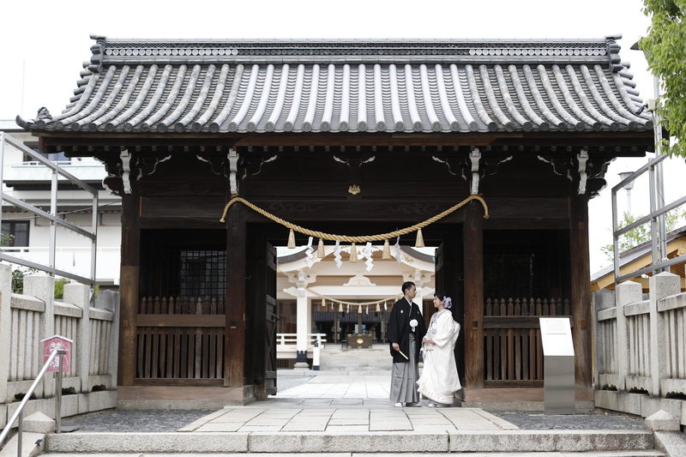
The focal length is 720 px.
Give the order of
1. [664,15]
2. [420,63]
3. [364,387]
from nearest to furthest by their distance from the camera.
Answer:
[664,15]
[420,63]
[364,387]

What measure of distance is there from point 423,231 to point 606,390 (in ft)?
11.8

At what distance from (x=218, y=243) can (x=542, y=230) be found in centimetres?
537

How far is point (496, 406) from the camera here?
32.8 feet

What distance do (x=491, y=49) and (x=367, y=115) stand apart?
10.8 feet

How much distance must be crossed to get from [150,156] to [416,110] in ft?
12.8

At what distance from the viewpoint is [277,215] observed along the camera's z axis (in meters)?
10.6

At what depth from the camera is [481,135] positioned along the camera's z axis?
9.41m

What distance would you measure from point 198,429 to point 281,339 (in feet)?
75.8

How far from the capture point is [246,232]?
11117mm

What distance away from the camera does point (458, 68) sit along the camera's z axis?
40.4 feet

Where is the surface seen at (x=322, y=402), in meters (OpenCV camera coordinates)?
(-0.33, 2.87, 11.90)

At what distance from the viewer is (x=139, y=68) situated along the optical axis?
12109mm

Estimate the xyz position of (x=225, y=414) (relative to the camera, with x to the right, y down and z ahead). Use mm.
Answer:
(-1414, 2232, 8672)

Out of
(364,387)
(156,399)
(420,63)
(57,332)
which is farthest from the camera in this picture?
(364,387)

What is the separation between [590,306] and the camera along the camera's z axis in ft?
33.8

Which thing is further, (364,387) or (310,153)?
(364,387)

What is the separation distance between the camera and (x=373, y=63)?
12570mm

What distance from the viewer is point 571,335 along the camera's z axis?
985cm

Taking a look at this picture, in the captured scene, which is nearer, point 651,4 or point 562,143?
point 651,4

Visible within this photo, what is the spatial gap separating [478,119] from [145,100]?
509 cm

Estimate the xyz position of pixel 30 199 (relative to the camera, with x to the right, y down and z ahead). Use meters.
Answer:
(-13.57, -1.27, 31.39)

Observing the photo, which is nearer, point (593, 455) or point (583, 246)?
point (593, 455)
